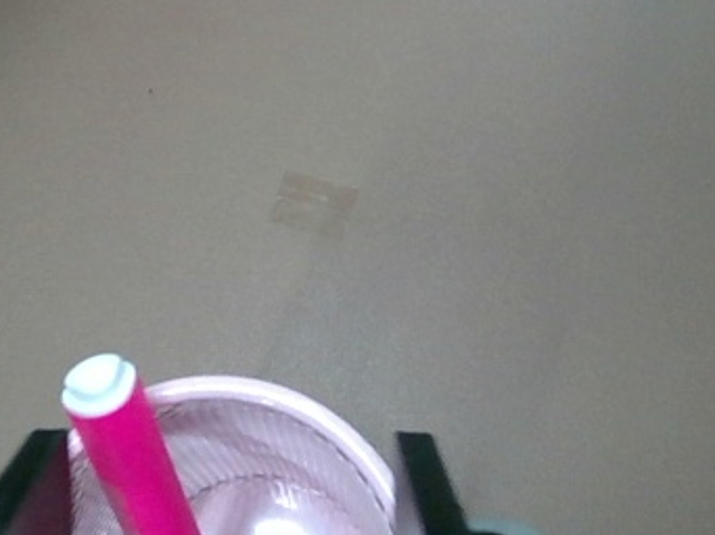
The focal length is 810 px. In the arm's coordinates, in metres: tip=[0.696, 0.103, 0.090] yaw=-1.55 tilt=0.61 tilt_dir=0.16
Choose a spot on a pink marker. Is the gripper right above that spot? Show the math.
Pink marker: at (155, 517)
Going straight down, the gripper lands at: (279, 515)
Error right in the picture ≈ -0.017 m
Error up in the picture ≈ -0.008 m
Picture right, in the arm's axes = (cos(yaw), sin(yaw)) = (cos(-1.55), sin(-1.55)) = (0.021, -1.000)
Picture up, in the arm's axes = (-sin(yaw), cos(yaw)) = (1.000, 0.021)
Move = error right × picture right + error up × picture up = -0.017 × (0.021, -1.000) + (-0.008) × (1.000, 0.021) = (-0.008, 0.017) m
Goal = tip + move = (0.696, 0.103) + (-0.008, 0.017) = (0.688, 0.120) m
Distance to move = √((-0.008)² + 0.017²) = 0.019 m
Lined up (within 0.02 m)? 0.019 < 0.02, so yes
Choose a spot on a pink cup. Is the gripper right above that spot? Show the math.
Pink cup: at (329, 435)
Going straight down, the gripper lands at: (279, 515)
Error right in the picture ≈ 0.020 m
Error up in the picture ≈ 0.007 m
Picture right, in the arm's axes = (cos(yaw), sin(yaw)) = (cos(-1.55), sin(-1.55)) = (0.021, -1.000)
Picture up, in the arm's axes = (-sin(yaw), cos(yaw)) = (1.000, 0.021)
Move = error right × picture right + error up × picture up = 0.020 × (0.021, -1.000) + 0.007 × (1.000, 0.021) = (0.007, -0.020) m
Goal = tip + move = (0.696, 0.103) + (0.007, -0.020) = (0.703, 0.083) m
Distance to move = √(0.007² + (-0.020)²) = 0.021 m
Lined up (within 0.02 m)? 0.021 ≥ 0.02, so no
